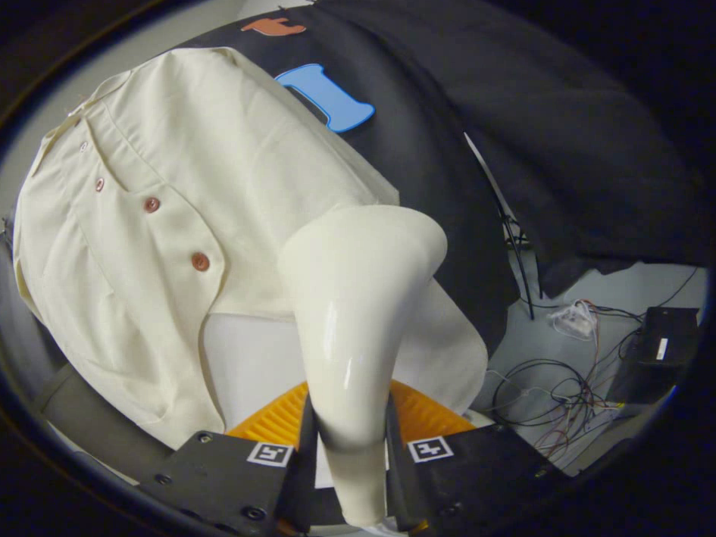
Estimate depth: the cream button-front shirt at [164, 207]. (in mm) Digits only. 153
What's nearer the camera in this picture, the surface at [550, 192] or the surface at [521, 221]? surface at [550, 192]
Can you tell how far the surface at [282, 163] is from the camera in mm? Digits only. 170
